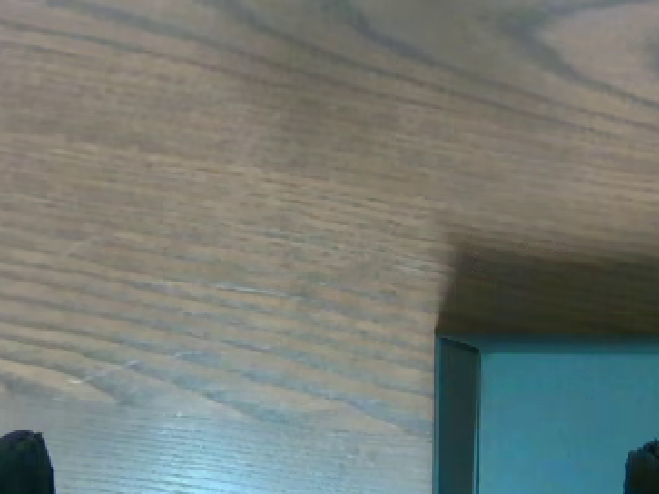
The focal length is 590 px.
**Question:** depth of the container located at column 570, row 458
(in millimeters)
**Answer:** approximately 255 mm

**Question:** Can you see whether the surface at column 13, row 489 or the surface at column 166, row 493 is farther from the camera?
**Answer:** the surface at column 166, row 493

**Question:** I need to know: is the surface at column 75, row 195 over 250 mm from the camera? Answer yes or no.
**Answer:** yes

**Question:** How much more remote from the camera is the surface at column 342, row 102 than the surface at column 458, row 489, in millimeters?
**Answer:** approximately 69 mm

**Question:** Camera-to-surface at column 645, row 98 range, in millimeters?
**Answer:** approximately 359 mm

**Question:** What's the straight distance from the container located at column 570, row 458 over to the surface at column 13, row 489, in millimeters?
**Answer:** approximately 236 mm

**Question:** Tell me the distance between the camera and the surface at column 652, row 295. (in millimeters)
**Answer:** approximately 348 mm

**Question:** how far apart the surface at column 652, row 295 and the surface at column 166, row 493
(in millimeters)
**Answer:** approximately 305 mm

